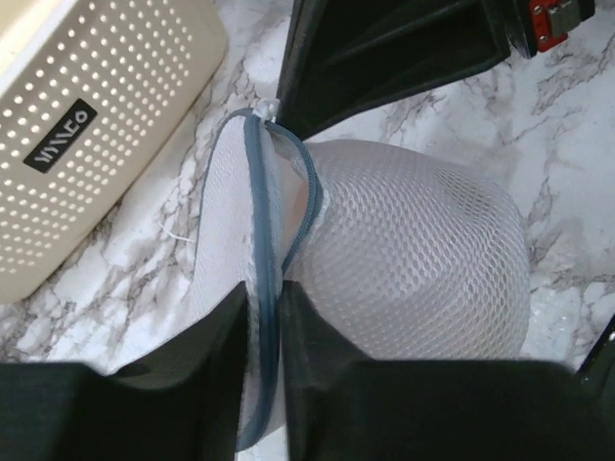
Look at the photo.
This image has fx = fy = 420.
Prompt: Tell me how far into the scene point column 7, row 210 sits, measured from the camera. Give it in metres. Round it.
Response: 0.28 m or so.

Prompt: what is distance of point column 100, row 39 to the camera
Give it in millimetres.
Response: Depth: 264 mm.

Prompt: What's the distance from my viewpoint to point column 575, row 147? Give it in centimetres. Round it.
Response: 32 cm, roughly.

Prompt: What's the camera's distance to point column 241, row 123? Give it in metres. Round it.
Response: The depth is 0.15 m.

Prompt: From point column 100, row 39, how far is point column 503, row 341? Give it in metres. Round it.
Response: Just about 0.28 m.

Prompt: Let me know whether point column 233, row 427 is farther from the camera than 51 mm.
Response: Yes.

